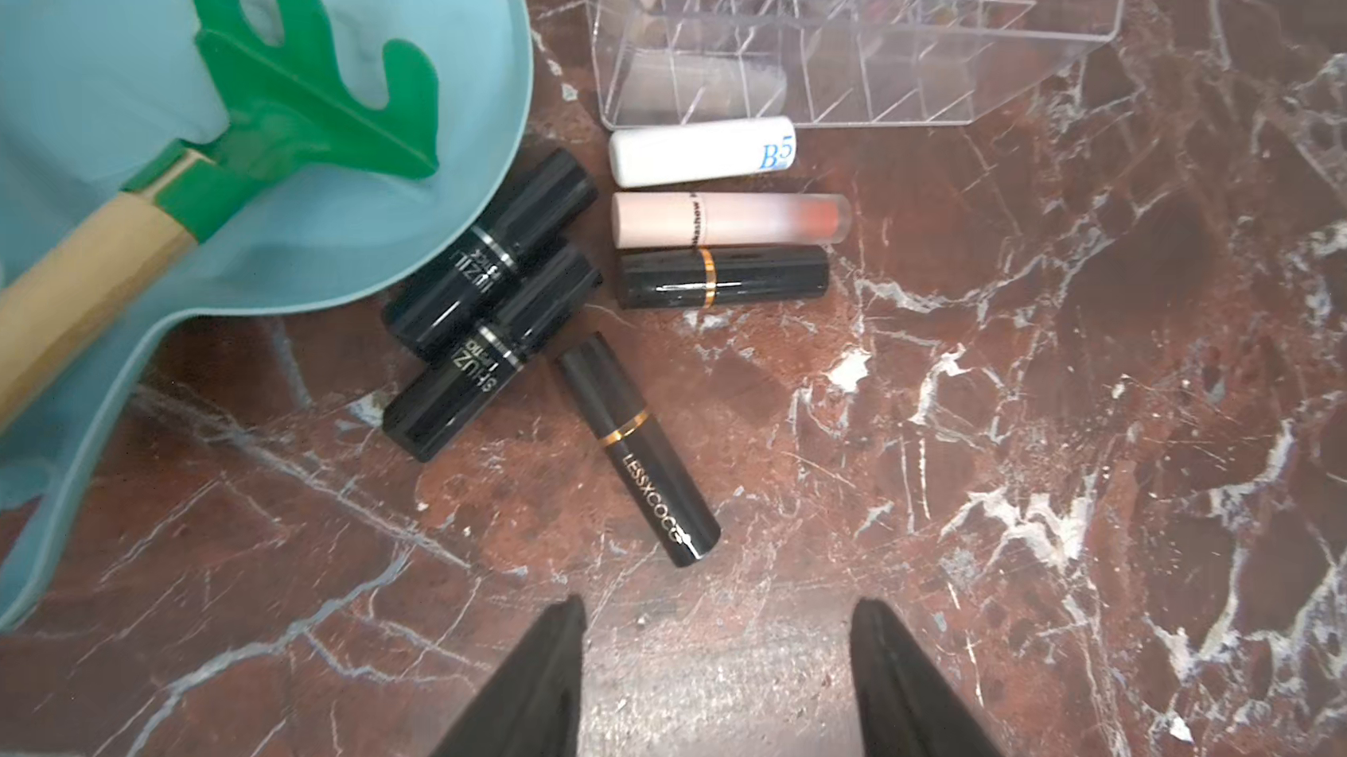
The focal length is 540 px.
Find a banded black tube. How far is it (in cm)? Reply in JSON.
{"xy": [723, 277], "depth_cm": 19.0}
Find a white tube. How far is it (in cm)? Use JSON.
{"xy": [702, 150], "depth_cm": 19.3}
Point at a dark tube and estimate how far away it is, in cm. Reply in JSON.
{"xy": [640, 450], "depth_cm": 17.5}
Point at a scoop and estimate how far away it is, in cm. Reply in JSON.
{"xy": [79, 99], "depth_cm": 14.9}
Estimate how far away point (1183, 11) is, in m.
0.318
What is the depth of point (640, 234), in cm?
18.4
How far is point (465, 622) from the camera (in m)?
0.171
